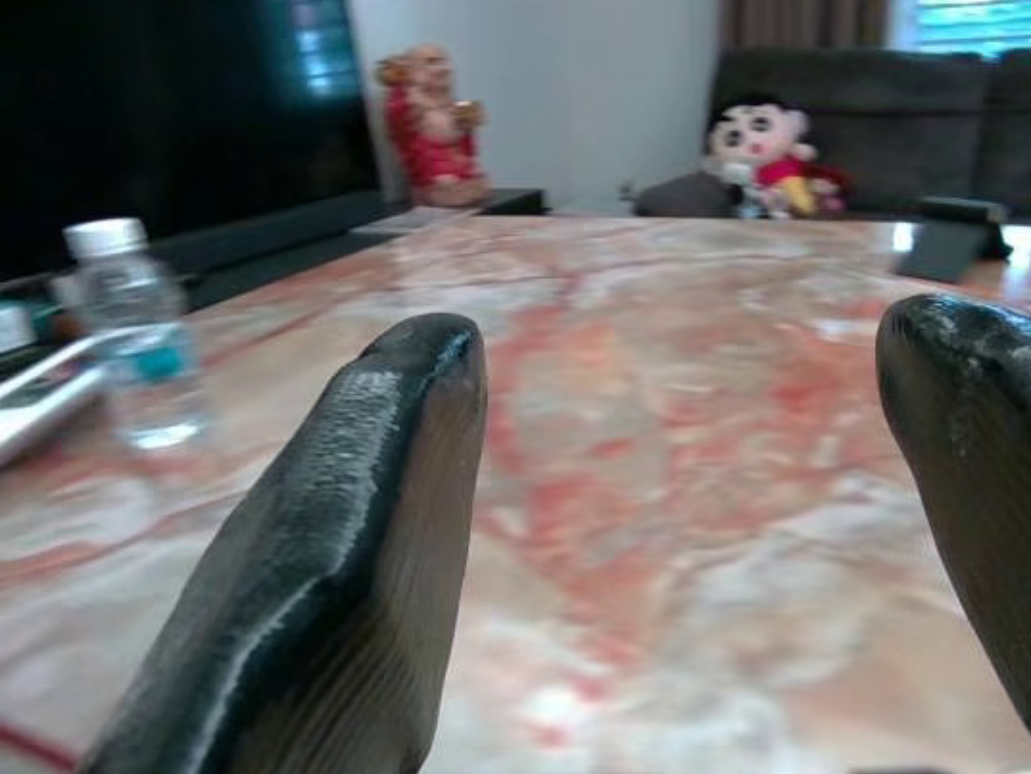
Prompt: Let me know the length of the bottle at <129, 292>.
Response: 0.139 m

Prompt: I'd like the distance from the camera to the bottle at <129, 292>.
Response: 0.461 m

